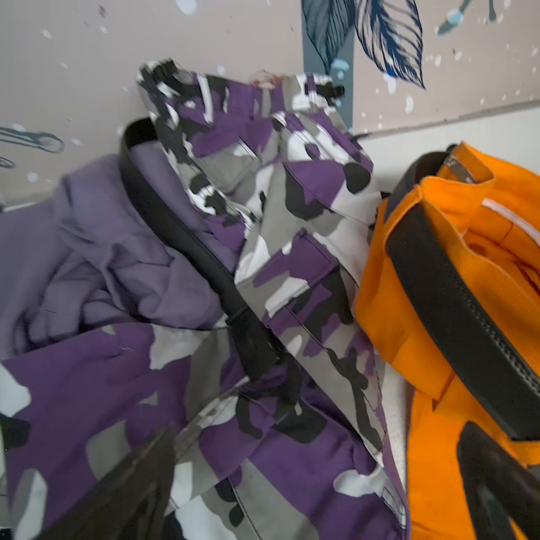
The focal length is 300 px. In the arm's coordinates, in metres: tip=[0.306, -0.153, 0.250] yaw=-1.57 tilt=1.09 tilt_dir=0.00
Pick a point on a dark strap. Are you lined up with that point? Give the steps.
Dark strap: pixel (488, 364)
Where the gripper would land if it went straight down: (313, 476)
Gap right in the image: about 0.089 m
Gap up in the image: about 0.036 m
Image right, in the arm's axes = (cos(yaw), sin(yaw)) = (cos(-1.57), sin(-1.57)) = (0.001, -1.000)
Image up, in the arm's axes = (-sin(yaw), cos(yaw)) = (1.000, 0.001)
Move = gap right * image right + gap up * image up = 0.089 * (0.001, -1.000) + 0.036 * (1.000, 0.001) = (0.036, -0.089) m
Target = tip + move = (0.306, -0.153) + (0.036, -0.089) = (0.342, -0.242) m
Distance to move = sqrt(0.036^2 + (-0.089)^2) = 0.096 m
Lined up (within 0.02 m)? 0.096 >= 0.02, so no
